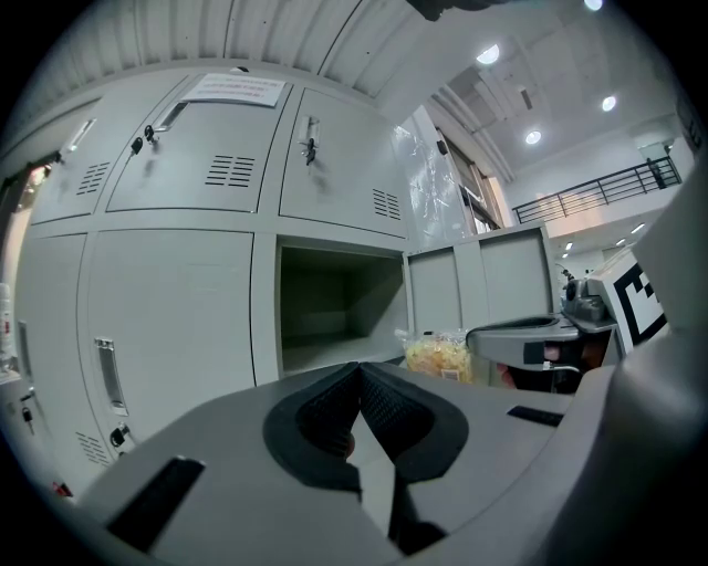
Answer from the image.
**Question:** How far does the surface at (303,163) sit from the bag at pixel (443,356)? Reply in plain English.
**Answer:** The vector from the bag at pixel (443,356) to the surface at (303,163) has a length of 34.9 centimetres.

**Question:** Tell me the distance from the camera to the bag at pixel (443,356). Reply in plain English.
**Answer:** Measured from the camera, the bag at pixel (443,356) is 15.8 centimetres away.

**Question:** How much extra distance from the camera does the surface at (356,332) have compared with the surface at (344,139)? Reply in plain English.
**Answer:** The additional distance from the camera to the surface at (356,332), beyond the surface at (344,139), is 30.0 centimetres.

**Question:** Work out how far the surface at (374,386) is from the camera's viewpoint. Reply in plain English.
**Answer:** The estimated depth of the surface at (374,386) from the camera is 8.5 centimetres.

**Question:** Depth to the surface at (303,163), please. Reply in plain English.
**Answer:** The distance between the lens and the surface at (303,163) is 24.4 centimetres.

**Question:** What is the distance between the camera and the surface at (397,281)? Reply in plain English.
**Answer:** The image puts the surface at (397,281) at a depth of 41.5 centimetres.

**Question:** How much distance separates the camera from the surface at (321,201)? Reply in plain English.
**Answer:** Seen from the camera, the surface at (321,201) lies at a depth of 25.2 centimetres.

